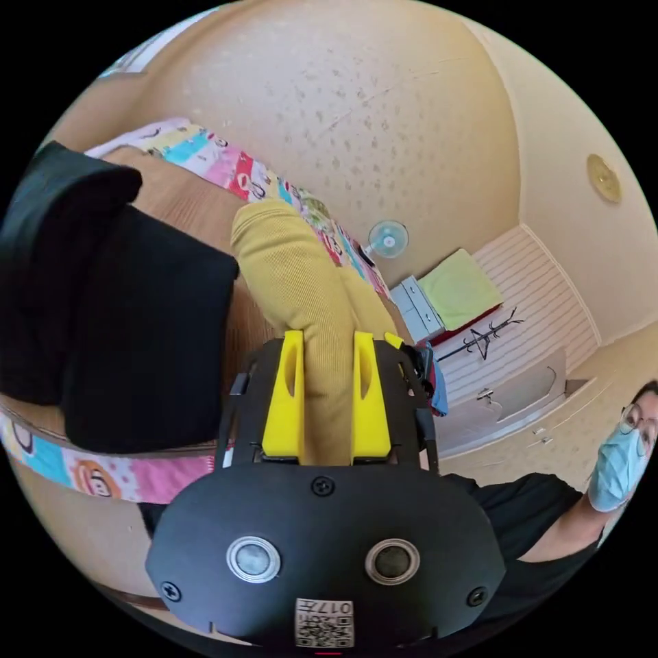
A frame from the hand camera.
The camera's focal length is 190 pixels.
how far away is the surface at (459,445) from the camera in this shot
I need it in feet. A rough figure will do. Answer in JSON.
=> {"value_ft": 6}
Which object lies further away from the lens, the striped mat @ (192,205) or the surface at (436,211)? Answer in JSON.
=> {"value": "surface at (436,211)"}
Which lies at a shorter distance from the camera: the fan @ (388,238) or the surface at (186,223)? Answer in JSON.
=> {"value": "surface at (186,223)"}
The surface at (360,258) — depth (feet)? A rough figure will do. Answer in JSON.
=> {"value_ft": 5}
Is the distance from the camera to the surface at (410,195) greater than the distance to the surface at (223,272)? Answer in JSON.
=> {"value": true}
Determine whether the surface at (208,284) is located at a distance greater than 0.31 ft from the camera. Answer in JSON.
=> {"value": true}
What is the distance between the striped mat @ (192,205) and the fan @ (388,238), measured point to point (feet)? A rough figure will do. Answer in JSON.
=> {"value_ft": 5}
